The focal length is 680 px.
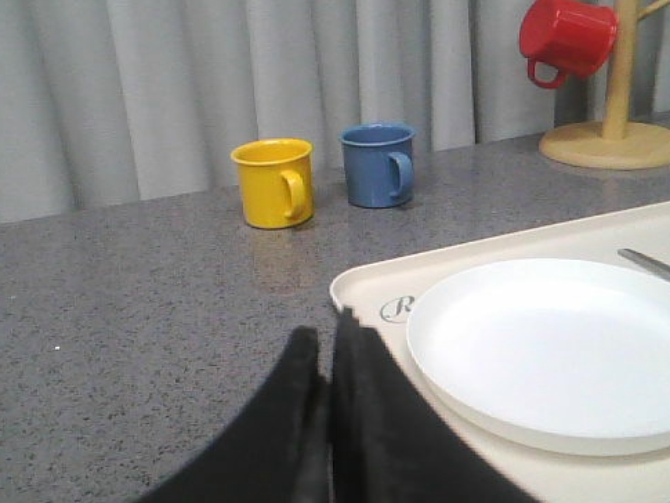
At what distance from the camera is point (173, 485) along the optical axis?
7.2 cm

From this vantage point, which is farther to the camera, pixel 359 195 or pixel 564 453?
pixel 359 195

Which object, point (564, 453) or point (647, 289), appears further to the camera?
point (647, 289)

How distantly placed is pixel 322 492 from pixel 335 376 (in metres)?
0.043

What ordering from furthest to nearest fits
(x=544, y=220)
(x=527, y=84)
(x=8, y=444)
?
(x=527, y=84)
(x=544, y=220)
(x=8, y=444)

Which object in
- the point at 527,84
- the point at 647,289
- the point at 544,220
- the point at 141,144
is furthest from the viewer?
the point at 527,84

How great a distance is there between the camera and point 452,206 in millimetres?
651

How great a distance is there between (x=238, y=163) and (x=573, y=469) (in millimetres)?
398

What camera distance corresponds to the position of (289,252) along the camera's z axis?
23.03 inches

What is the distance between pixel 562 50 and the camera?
26.31 inches

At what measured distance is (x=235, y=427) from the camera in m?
0.087

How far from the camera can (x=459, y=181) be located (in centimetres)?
71.0

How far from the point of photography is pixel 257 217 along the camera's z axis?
0.638 m

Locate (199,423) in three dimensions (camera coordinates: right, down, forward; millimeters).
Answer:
(-76, 96, 386)

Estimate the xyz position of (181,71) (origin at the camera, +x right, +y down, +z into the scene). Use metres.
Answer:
(-0.160, -0.188, 0.702)

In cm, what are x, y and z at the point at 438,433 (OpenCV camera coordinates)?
(1.3, 2.2, 8.5)

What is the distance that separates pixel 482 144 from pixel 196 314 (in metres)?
0.466

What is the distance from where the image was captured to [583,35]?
0.660m

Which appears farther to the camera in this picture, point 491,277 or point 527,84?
point 527,84

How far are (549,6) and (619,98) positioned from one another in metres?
0.137

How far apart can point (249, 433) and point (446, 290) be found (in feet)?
1.273

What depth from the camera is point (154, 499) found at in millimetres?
68
